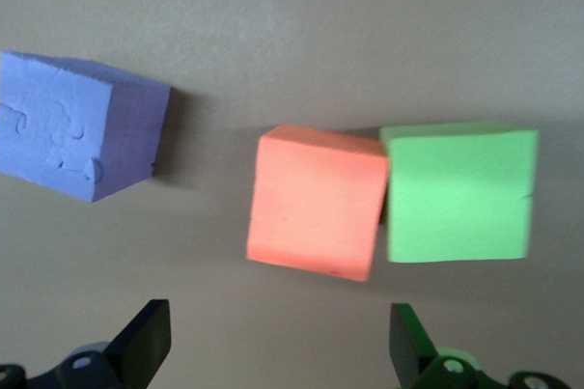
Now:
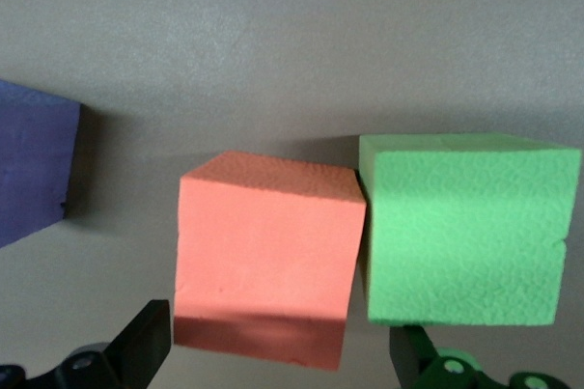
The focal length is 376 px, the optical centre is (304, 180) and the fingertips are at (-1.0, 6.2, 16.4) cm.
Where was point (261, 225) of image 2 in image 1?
[314, 172]
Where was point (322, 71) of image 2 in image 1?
[358, 64]
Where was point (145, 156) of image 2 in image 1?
[217, 128]
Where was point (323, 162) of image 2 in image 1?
[357, 135]
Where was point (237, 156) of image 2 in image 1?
[292, 128]
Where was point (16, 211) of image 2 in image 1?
[129, 165]
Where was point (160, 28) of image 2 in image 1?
[234, 29]
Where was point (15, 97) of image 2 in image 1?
[131, 79]
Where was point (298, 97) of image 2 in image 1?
[339, 83]
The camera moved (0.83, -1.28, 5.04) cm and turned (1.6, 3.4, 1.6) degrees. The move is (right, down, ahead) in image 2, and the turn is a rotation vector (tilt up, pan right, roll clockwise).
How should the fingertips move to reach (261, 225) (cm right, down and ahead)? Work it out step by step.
Same point in image 1: (314, 172)
Lens distortion: small
Corrected for the turn = (314, 172) rotated by (-1.6, -3.4, -1.6) degrees = (292, 183)
Disparity in y = 183 − 225 = -42 px
Pixels from centre = 183 − 180 = 3 px
Depth = (focal length × move down − pixels from centre × move ahead) ÷ disparity = (376 × (-1.28) − 3 × 5.04) ÷ (-42) = (-481.28 − 15.12) ÷ (-42) = -496.4 ÷ (-42) = 11.8 cm
Right of the camera = (x − centre x) × depth ÷ focal length = (261 − 304) × 11.8 ÷ 376 = -1.3 cm
Down from the camera = (y − centre y) × depth ÷ focal length = (225 − 180) × 11.8 ÷ 376 = 1.4 cm
From the fingertips = (right, down, depth) − fingertips = (-1.3, 1.4, 11.8) − (-1.0, 6.2, 16.4) = (-0.3, -4.8, -4.6) cm
Between the fingers? no
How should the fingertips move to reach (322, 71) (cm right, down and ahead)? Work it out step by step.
Same point in image 1: (358, 64)
Lens distortion: small
Corrected for the turn = (358, 64) rotated by (-1.6, -3.4, -1.6) degrees = (332, 75)
Disparity in x = 332 − 322 = 10 px
Pixels from centre = 332 − 304 = 28 px
Depth = (focal length × move right − pixels from centre × move ahead) ÷ disparity = (376 × 0.83 − 28 × 5.04) ÷ 10 = (312.08 − 141.12) ÷ 10 = 170.96 ÷ 10 = 17.1 cm
Right of the camera = (x − centre x) × depth ÷ focal length = (322 − 304) × 17.1 ÷ 376 = 0.8 cm
Down from the camera = (y − centre y) × depth ÷ focal length = (71 − 180) × 17.1 ÷ 376 = -5.0 cm
From the fingertips = (right, down, depth) − fingertips = (0.8, -5.0, 17.1) − (-1.0, 6.2, 16.4) = (1.8, -11.2, 0.7) cm
Between the fingers? no
